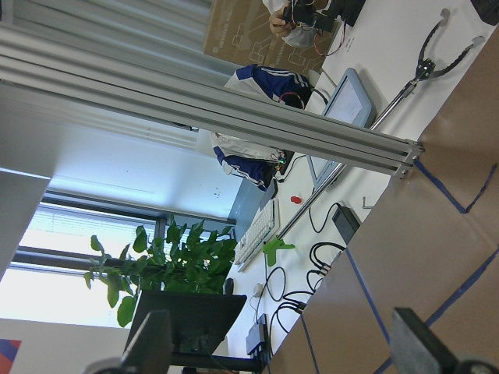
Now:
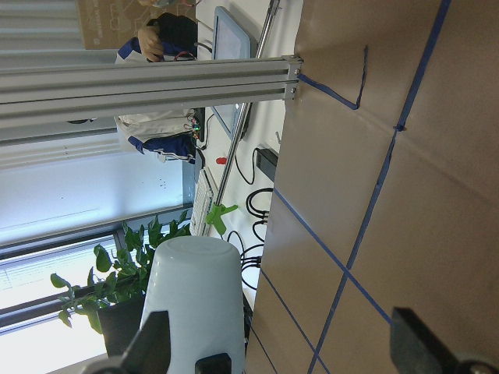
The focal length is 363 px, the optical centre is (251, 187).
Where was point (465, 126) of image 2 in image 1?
out of view
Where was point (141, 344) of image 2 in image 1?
on the gripper
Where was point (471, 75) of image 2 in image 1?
out of view
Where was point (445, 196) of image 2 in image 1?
out of view
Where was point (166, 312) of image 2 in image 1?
on the gripper
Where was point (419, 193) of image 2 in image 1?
out of view
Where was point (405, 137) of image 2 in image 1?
out of view
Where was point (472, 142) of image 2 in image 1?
out of view
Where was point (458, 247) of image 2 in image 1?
out of view
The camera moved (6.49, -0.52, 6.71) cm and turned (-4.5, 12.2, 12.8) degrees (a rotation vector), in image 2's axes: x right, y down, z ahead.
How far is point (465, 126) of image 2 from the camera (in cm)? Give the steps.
Match in image 1: out of view, so can't triangulate
Depth by eye ≈ 35.7 cm
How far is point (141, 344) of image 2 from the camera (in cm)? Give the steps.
Match in image 1: it moves with the camera, so can't triangulate
Depth by eye ≈ 11.8 cm
